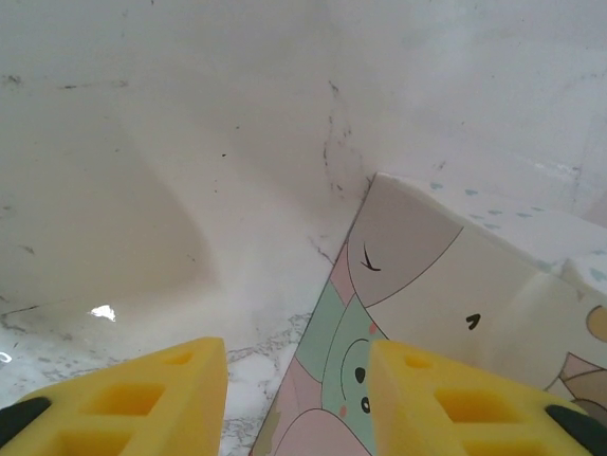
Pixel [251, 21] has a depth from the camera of 7.9cm.
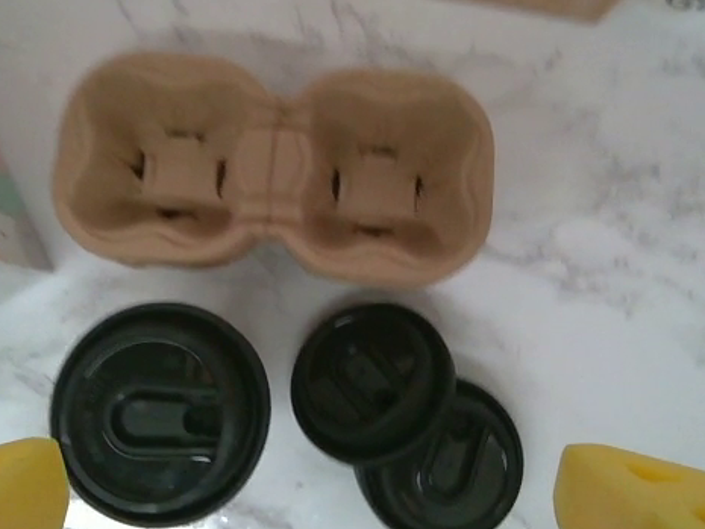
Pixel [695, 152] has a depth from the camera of 37.9cm.
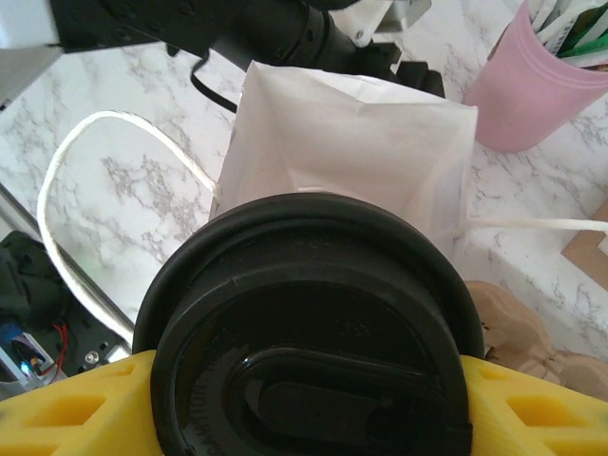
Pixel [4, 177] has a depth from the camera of 48.5cm.
